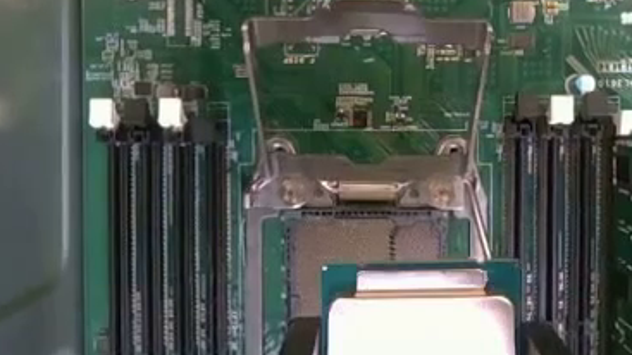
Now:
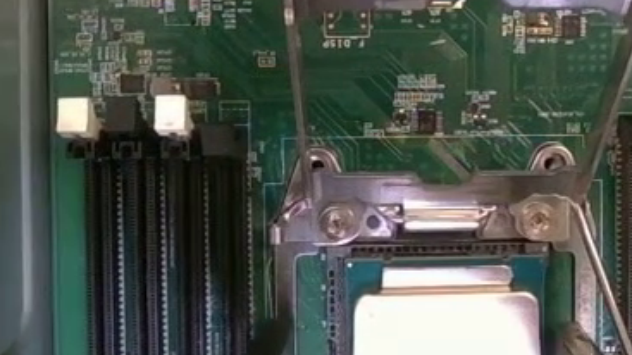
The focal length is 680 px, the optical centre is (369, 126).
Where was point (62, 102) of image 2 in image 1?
[93, 102]
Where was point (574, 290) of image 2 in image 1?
[470, 246]
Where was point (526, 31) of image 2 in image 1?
[435, 52]
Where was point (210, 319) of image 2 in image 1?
[198, 264]
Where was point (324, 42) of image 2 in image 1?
[284, 59]
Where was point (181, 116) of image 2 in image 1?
[177, 113]
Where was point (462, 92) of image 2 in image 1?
[387, 97]
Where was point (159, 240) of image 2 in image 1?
[161, 204]
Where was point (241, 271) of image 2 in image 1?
[222, 228]
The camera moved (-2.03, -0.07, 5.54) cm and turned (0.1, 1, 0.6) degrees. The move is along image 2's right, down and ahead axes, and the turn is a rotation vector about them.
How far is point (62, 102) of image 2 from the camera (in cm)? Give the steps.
Same point in image 1: (93, 102)
Lens distortion: small
With the camera's turn undone = (93, 102) rotated by (-0.1, -1, -0.6) degrees = (79, 106)
Shift in x = 79 − 62 = 17 px
Pixels from centre = 79 − 369 = -290 px
Depth = (focal length × move right − pixels from centre × move ahead) / shift = (680 × (-2.03) − (-290) × 5.54) / 17 = (-1380.4 − (-1606.6)) / 17 = 226.2 / 17 = 13.3 cm
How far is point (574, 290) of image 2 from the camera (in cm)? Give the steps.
Same point in image 1: (470, 246)
Lens distortion: small
With the camera's turn undone = (470, 246) rotated by (-0.1, -1, -0.6) degrees = (459, 246)
Shift in x = 459 − 574 = -115 px
Pixels from centre = 459 − 369 = 90 px
Depth = (focal length × move right − pixels from centre × move ahead) / shift = (680 × (-2.03) − 90 × 5.54) / (-115) = (-1380.4 − 498.6) / (-115) = -1879 / (-115) = 16.3 cm
